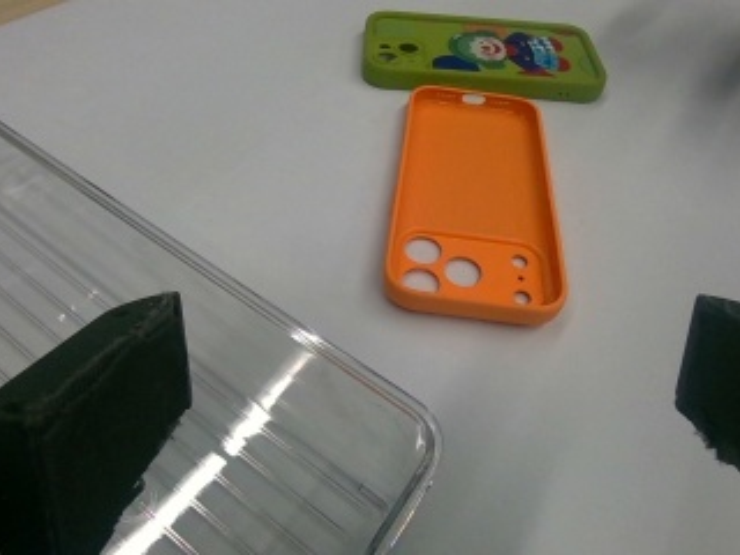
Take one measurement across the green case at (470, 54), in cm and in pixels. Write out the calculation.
True size ≈ 15.2 cm
Edges: (364, 47), (599, 64)
Apparent size = √((599 - 364)² + (64 - 47)²) = 236 px
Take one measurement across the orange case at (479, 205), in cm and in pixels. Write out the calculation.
True size ≈ 7.6 cm
Edges: (396, 195), (552, 214)
Apparent size = √((552 - 396)² + (214 - 195)²) = 157 px
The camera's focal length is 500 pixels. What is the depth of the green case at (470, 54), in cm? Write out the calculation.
Distance from the camera = focal length × true size / apparent size = 500 × 15.2 / 236 = 32.2 cm
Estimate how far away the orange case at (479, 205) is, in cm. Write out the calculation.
Distance from the camera = focal length × true size / apparent size = 500 × 7.6 / 157 = 24.2 cm
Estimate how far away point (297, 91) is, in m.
0.298
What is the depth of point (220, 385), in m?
0.185
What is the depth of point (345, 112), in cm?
28.9
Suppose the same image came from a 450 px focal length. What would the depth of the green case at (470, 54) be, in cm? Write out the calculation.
Distance from the camera = focal length × true size / apparent size = 450 × 15.2 / 236 = 29.0 cm
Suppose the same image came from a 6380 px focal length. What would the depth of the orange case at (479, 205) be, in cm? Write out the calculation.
Distance from the camera = focal length × true size / apparent size = 6380 × 7.6 / 157 = 308.8 cm
